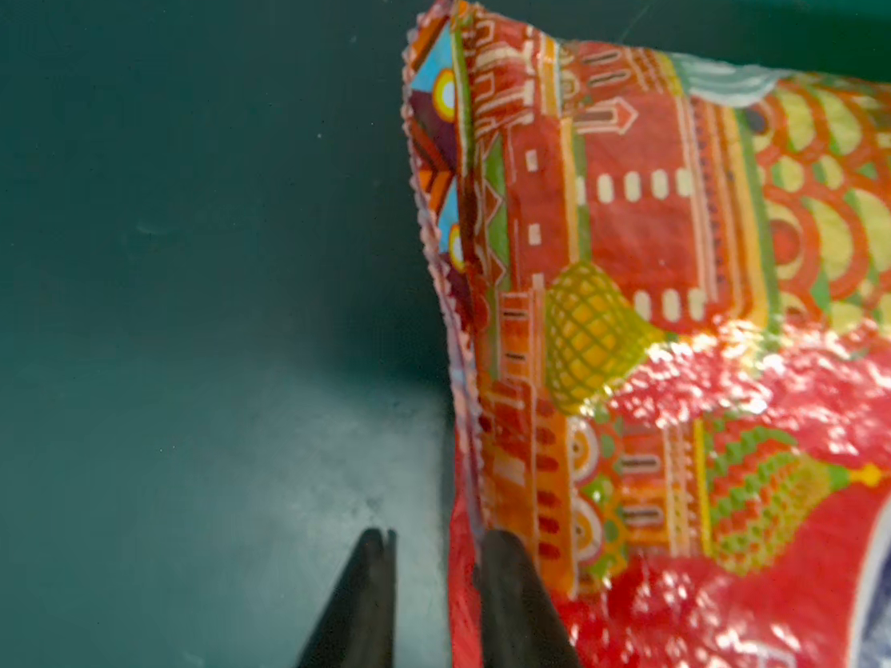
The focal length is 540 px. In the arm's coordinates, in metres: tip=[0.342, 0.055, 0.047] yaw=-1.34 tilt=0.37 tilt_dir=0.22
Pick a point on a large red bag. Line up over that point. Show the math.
Large red bag: pixel (829, 316)
Going straight down, the gripper lands at: (442, 465)
Error right in the image ≈ 0.061 m
Error up in the image ≈ 0.043 m
Image right, in the arm's axes = (cos(yaw), sin(yaw)) = (cos(-1.34), sin(-1.34)) = (0.229, -0.973)
Image up, in the arm's axes = (-sin(yaw), cos(yaw)) = (0.973, 0.229)
Move = error right × image right + error up × image up = 0.061 × (0.229, -0.973) + 0.043 × (0.973, 0.229) = (0.056, -0.050) m
New position = tip + move = (0.342, 0.055) + (0.056, -0.050) = (0.398, 0.005) m
Length of the move = √(0.056² + (-0.050)²) = 0.075 m
Lined up already (within 0.02 m)? 0.075 ≥ 0.02, so no
